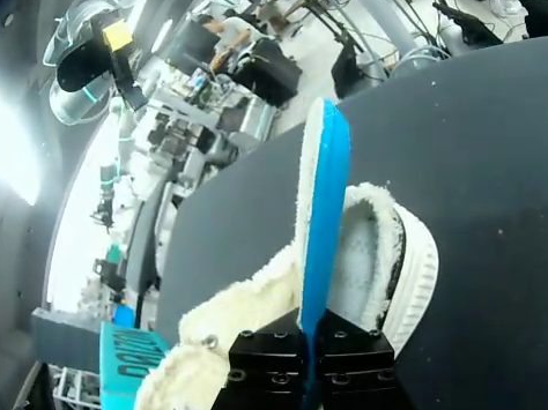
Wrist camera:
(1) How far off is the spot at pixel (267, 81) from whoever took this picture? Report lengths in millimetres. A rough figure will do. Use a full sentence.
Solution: The spot at pixel (267, 81) appears at a camera distance of 1993mm.
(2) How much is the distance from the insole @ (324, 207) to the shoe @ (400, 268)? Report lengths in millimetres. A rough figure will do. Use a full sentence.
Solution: Taking depth into account, the insole @ (324, 207) and the shoe @ (400, 268) are 60mm apart.
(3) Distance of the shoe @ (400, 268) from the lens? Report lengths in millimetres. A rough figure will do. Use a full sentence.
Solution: Along the camera's viewing axis, the shoe @ (400, 268) is 105mm out.
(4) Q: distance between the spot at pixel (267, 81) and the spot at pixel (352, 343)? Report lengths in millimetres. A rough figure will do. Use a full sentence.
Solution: Between the spot at pixel (267, 81) and the spot at pixel (352, 343), the distance is 2244mm.
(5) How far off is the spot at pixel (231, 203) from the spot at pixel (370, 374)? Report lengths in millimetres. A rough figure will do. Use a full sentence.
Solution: Between the spot at pixel (370, 374) and the spot at pixel (231, 203), the distance is 342mm.
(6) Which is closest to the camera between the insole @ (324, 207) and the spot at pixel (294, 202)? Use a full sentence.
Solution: Between the spot at pixel (294, 202) and the insole @ (324, 207), the nearer to the camera turns out to be the insole @ (324, 207).
